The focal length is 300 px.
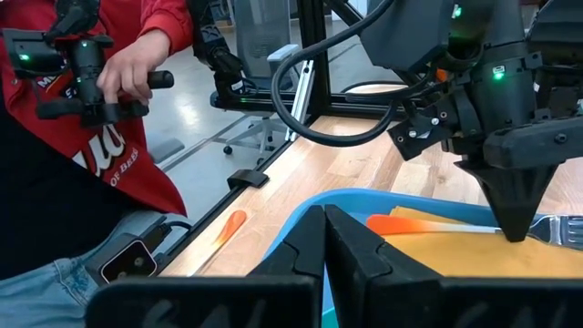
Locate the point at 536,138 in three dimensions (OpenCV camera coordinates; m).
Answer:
(0.133, -0.015, 0.159)

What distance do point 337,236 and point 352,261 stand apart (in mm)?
13

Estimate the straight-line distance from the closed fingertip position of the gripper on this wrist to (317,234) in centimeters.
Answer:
3.0

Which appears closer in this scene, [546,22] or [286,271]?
[286,271]

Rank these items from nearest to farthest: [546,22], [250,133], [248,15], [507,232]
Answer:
[507,232] < [546,22] < [248,15] < [250,133]

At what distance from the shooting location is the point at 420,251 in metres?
0.257

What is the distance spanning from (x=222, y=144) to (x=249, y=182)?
202.7cm

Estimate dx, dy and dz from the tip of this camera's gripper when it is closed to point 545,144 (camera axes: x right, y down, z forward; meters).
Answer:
(0.127, -0.030, 0.049)

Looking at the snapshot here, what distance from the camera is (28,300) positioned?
1.617 feet

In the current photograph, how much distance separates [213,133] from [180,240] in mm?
2334

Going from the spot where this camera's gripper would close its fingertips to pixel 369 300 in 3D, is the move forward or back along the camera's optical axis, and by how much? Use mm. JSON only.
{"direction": "back", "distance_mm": 50}

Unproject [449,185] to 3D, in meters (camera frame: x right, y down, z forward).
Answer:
(0.188, 0.024, 0.353)

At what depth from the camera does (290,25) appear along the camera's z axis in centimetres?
196.1

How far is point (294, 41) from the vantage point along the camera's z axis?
1.975 metres

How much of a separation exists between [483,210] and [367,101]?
31.5cm

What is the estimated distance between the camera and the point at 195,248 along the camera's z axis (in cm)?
32.9

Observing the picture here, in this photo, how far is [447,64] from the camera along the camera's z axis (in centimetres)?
20.7

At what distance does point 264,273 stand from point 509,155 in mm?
167

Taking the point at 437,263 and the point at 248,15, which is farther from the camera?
the point at 248,15

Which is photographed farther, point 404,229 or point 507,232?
point 404,229

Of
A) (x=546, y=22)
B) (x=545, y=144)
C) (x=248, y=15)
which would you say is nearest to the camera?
(x=545, y=144)

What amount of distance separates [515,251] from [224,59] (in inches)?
24.17

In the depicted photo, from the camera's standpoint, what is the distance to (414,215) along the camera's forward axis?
0.295 meters

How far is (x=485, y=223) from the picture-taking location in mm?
277

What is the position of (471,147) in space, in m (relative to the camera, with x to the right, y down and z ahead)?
(0.142, -0.015, 0.233)

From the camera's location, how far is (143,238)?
29.3 cm

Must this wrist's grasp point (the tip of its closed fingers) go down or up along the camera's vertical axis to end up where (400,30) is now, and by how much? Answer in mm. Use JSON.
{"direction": "up", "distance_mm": 105}
